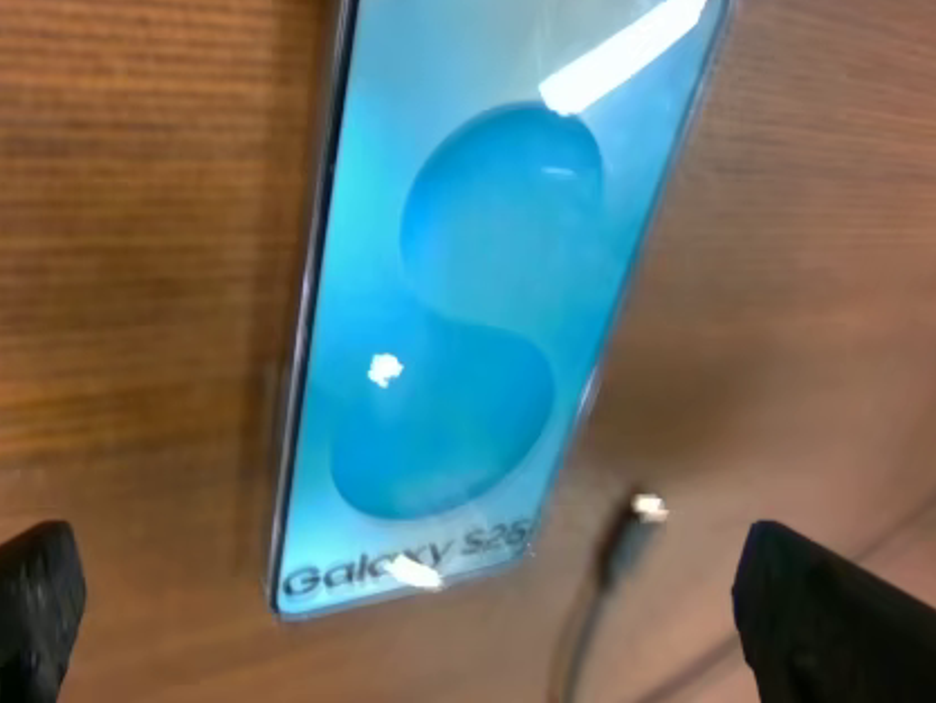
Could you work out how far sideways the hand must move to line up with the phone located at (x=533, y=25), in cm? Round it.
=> right by 2 cm
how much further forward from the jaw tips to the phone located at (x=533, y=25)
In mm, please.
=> 49 mm
